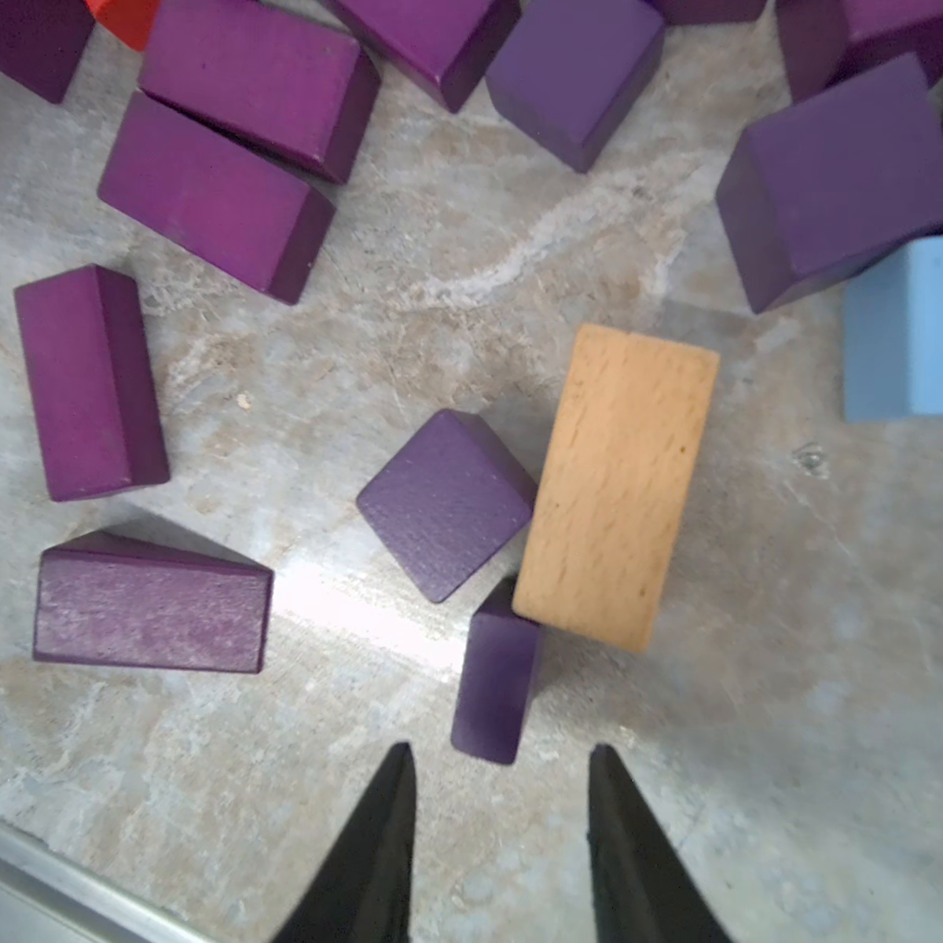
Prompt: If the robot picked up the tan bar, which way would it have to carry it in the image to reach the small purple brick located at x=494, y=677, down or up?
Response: down

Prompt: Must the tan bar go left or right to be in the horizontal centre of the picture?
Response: left

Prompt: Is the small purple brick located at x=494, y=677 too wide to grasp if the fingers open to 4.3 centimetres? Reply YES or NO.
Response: NO

